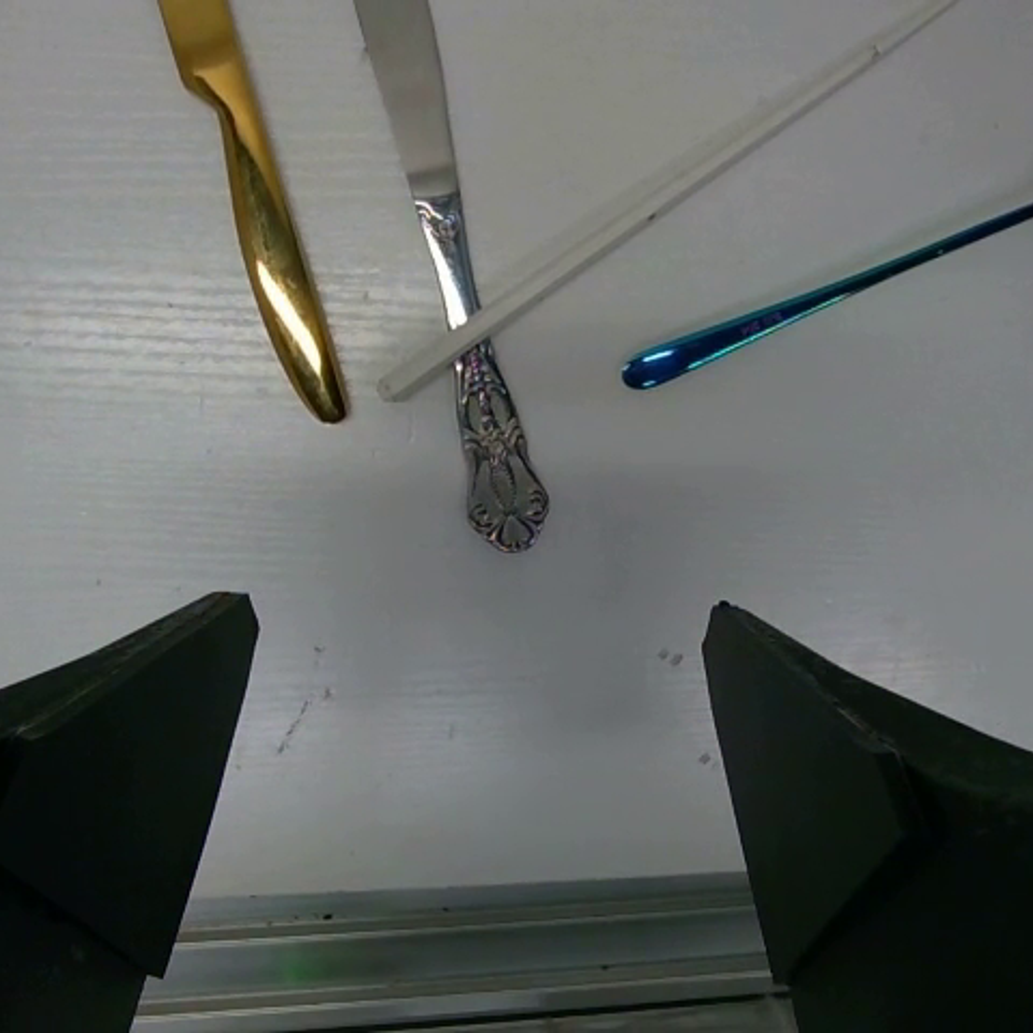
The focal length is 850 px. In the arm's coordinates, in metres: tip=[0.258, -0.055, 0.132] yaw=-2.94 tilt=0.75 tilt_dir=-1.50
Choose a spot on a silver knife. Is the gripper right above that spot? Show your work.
Silver knife: pixel (511, 504)
Where the gripper would land: (445, 519)
Gap right in the picture ~ 0.020 m
Gap up in the picture ~ 0.005 m
Picture right, in the arm's axes = (cos(yaw), sin(yaw)) = (cos(-2.94), sin(-2.94)) = (-0.980, -0.200)
Picture up, in the arm's axes = (-sin(yaw), cos(yaw)) = (0.200, -0.980)
Move = gap right * picture right + gap up * picture up = 0.020 * (-0.980, -0.200) + 0.005 * (0.200, -0.980) = (-0.019, -0.009) m
New position = tip + move = (0.258, -0.055) + (-0.019, -0.009) = (0.239, -0.064) m
Length of the move = sqrt((-0.019)**2 + (-0.009)**2) = 0.021 m
Lined up (within 0.02 m)? 0.021 >= 0.02, so no
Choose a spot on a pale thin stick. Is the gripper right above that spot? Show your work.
Pale thin stick: pixel (633, 209)
Where the gripper would land: (445, 519)
Gap right in the picture ~ 0.057 m
Gap up in the picture ~ 0.095 m
Picture right, in the arm's axes = (cos(yaw), sin(yaw)) = (cos(-2.94), sin(-2.94)) = (-0.980, -0.200)
Picture up, in the arm's axes = (-sin(yaw), cos(yaw)) = (0.200, -0.980)
Move = gap right * picture right + gap up * picture up = 0.057 * (-0.980, -0.200) + 0.095 * (0.200, -0.980) = (-0.037, -0.105) m
New position = tip + move = (0.258, -0.055) + (-0.037, -0.105) = (0.221, -0.160) m
Length of the move = sqrt((-0.037)**2 + (-0.105)**2) = 0.111 m
Lined up (within 0.02 m)? 0.111 >= 0.02, so no
